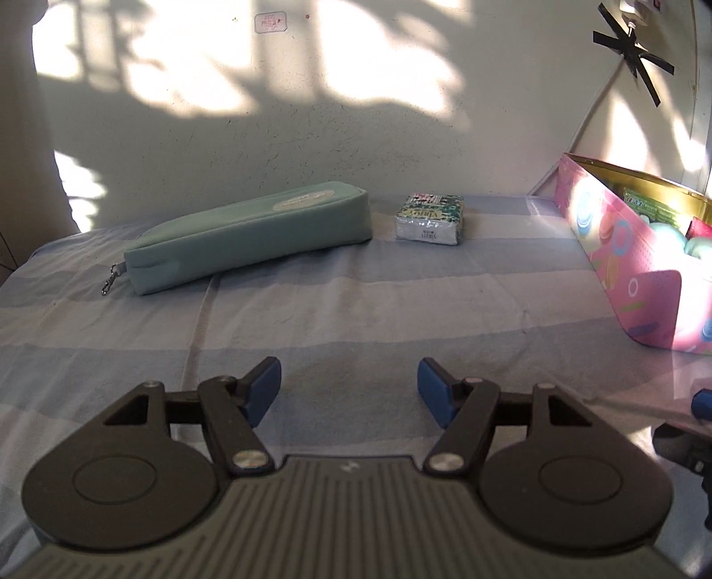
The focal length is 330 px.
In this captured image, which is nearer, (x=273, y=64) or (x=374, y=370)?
(x=374, y=370)

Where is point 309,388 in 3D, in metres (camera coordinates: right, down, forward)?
(-0.020, 0.051, 0.160)

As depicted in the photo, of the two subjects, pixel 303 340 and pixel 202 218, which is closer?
pixel 303 340

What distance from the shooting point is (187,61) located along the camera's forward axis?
0.883 feet

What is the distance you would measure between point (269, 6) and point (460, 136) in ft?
0.858

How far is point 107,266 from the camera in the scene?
0.275 metres

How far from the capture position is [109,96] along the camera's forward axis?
27.1 centimetres

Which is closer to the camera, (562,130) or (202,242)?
(202,242)

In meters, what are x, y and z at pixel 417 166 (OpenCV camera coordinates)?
(0.082, -0.142, 0.371)

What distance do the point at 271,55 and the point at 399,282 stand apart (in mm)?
270

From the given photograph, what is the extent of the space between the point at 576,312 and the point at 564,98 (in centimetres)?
31.4

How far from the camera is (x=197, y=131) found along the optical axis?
321 mm

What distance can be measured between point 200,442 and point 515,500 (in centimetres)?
13.5

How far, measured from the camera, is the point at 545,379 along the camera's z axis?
0.152m

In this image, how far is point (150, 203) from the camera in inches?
14.36

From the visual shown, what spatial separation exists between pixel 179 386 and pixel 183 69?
32.6 cm

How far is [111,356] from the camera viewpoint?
0.580 feet

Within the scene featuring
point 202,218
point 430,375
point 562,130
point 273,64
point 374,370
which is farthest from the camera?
point 562,130

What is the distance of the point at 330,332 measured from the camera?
7.57 inches

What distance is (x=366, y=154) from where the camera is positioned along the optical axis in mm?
358

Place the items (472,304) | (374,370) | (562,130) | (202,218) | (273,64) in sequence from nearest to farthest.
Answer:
(374,370), (472,304), (202,218), (273,64), (562,130)

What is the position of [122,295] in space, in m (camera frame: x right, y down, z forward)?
(-0.189, 0.008, 0.232)

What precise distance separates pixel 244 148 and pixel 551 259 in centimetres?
33.5
